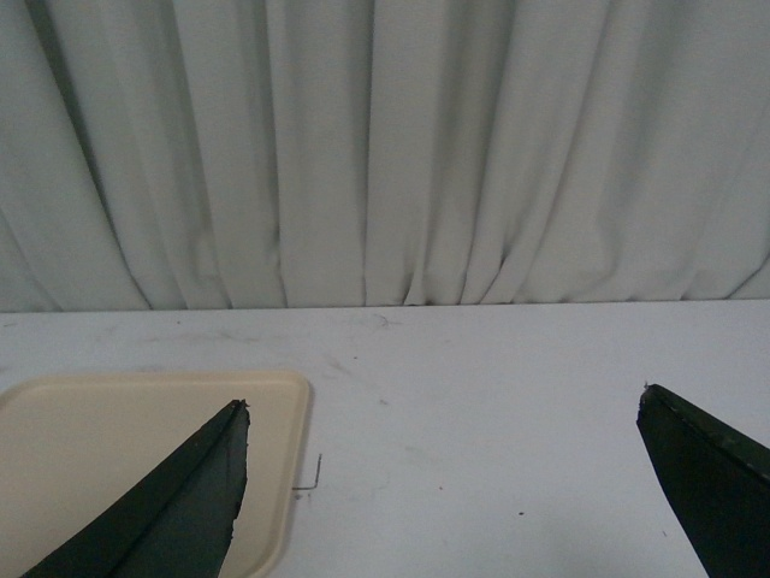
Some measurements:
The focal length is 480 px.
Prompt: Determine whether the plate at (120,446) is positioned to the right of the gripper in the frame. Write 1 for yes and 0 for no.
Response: 0

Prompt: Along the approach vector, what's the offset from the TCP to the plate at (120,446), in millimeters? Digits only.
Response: 224

